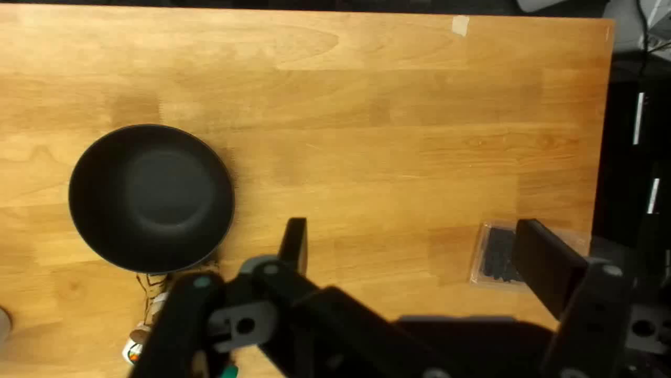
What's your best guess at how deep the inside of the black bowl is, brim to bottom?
0.059 m
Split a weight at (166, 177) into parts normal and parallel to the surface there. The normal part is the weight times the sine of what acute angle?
89 degrees
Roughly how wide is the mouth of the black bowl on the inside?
0.160 m
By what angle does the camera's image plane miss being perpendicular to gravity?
16 degrees
